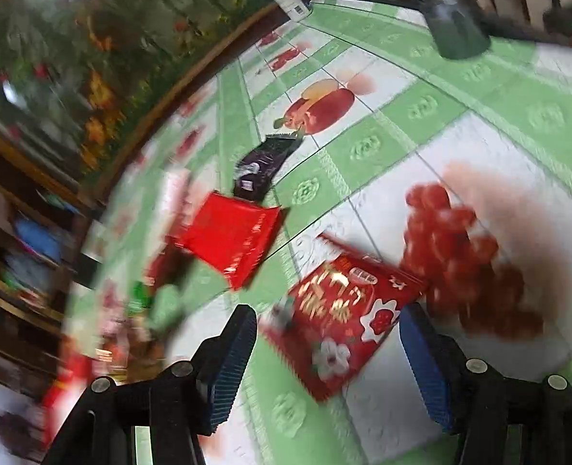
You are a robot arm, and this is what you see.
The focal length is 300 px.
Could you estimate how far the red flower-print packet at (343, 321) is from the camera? about 128 mm
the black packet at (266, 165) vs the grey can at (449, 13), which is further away the black packet
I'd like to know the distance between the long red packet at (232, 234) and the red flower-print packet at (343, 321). about 110 mm
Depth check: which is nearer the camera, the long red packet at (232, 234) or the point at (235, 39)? the long red packet at (232, 234)
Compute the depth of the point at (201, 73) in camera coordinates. about 1113 mm
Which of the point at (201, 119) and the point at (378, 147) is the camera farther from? the point at (201, 119)
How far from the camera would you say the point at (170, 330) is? about 234 mm
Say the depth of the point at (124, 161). about 1271 mm
